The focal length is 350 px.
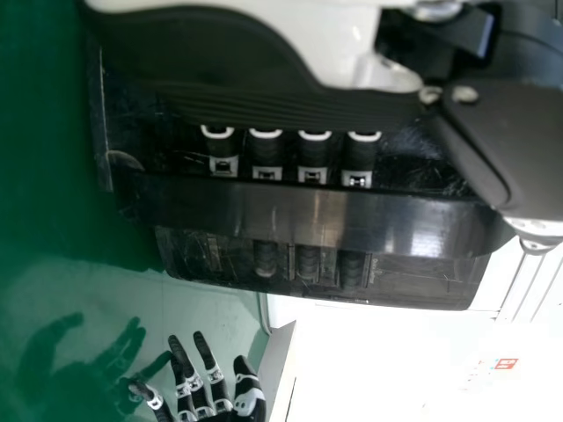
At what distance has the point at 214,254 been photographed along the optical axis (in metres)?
0.26

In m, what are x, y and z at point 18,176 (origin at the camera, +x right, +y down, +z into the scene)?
(-0.133, -0.013, 0.139)

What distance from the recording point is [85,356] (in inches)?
7.64

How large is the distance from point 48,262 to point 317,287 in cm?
18.8

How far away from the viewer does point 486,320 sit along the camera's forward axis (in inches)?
24.39

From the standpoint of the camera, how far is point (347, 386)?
76.7 cm

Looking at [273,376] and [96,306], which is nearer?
[96,306]

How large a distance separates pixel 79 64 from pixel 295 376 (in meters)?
0.81

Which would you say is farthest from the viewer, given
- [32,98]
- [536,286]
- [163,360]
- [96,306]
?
[536,286]

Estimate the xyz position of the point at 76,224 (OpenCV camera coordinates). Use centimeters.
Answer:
(-12.7, 1.3, 18.4)

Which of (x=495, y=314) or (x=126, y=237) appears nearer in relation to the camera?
(x=126, y=237)

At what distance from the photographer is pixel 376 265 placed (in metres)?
0.24

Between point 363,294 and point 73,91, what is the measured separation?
0.798 ft

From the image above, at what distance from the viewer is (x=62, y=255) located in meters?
0.17

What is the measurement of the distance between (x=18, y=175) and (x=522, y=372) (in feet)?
3.36

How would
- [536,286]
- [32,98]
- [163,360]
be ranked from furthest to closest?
[536,286] > [163,360] > [32,98]

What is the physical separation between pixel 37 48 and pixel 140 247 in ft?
0.53

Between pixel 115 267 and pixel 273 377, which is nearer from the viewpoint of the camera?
pixel 115 267

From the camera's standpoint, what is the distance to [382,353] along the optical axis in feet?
2.32

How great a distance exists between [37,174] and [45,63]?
0.06 metres

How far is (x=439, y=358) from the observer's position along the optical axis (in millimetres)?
691

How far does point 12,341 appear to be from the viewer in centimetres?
13.7

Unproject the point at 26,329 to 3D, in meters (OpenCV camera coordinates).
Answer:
(-0.142, 0.069, 0.147)
